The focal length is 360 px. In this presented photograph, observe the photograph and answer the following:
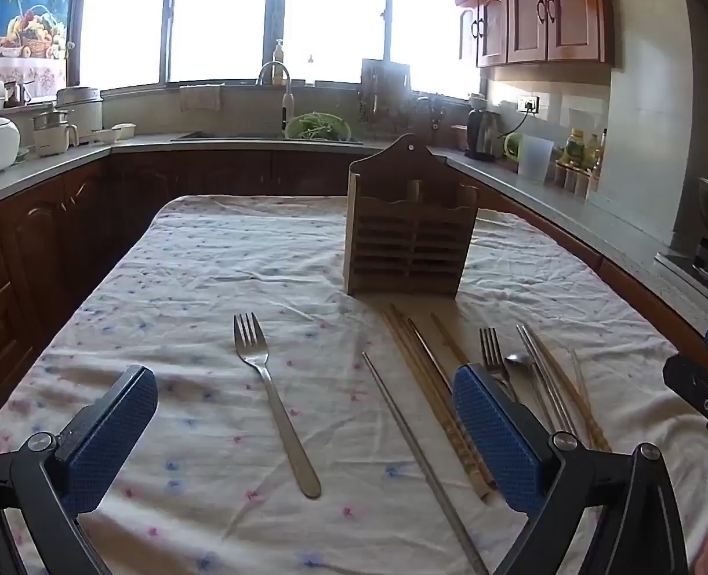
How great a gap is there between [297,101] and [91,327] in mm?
1726

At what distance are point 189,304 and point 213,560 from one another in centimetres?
27.3

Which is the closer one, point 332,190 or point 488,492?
point 488,492

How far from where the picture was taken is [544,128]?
144.3cm

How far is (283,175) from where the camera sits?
4.430 feet

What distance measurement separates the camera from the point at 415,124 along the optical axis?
1678mm

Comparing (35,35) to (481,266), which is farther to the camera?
(35,35)

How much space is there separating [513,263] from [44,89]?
2.339 metres

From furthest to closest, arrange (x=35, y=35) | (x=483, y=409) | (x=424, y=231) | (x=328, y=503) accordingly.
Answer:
1. (x=35, y=35)
2. (x=424, y=231)
3. (x=328, y=503)
4. (x=483, y=409)

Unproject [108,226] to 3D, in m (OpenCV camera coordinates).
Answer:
(-1.039, -0.249, 1.254)

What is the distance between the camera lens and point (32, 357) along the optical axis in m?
0.767

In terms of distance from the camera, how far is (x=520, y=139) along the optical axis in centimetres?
109.1

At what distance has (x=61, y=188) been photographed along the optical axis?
0.877 meters

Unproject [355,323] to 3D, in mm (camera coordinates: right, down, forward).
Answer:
(1, 37, 371)

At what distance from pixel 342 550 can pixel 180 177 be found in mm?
1441

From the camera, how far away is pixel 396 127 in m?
1.681

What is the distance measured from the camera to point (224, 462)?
20.5 centimetres

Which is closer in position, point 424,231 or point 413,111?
point 424,231

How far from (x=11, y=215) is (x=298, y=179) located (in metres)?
1.057

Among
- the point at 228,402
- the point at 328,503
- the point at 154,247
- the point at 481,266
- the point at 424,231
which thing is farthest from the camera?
the point at 481,266

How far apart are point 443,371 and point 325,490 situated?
16.0 cm

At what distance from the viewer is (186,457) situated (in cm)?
20.1

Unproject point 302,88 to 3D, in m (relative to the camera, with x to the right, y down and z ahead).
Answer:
(-0.243, -1.046, 1.666)
